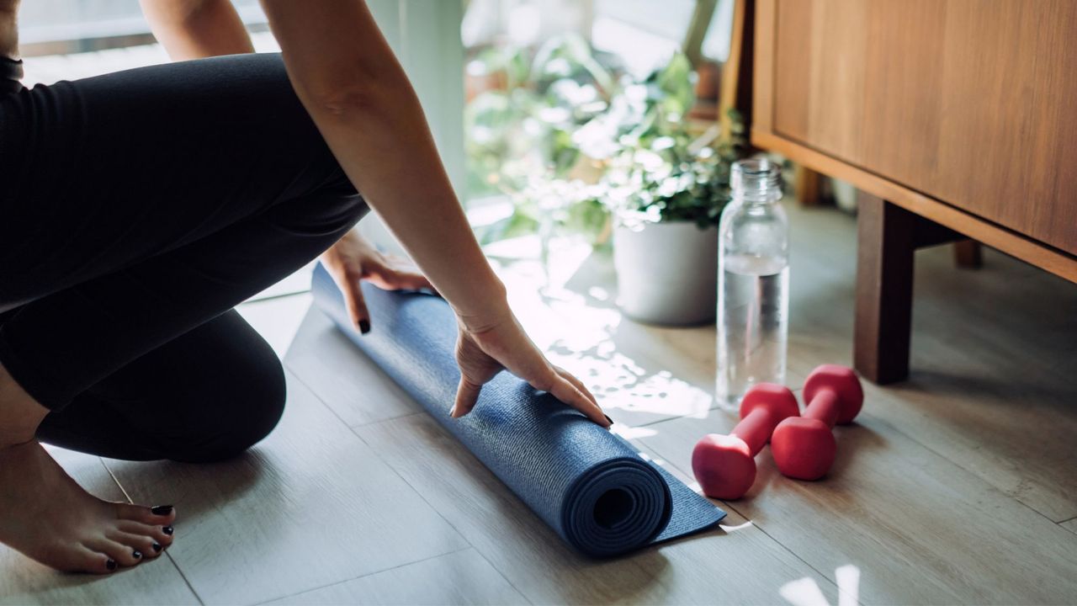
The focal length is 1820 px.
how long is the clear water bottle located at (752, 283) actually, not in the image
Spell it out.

Twenty-six centimetres.

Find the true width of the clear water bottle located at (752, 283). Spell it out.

Seven centimetres.

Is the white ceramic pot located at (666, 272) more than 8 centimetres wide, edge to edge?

Yes.

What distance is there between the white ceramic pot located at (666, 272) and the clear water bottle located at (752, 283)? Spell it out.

Twenty centimetres.

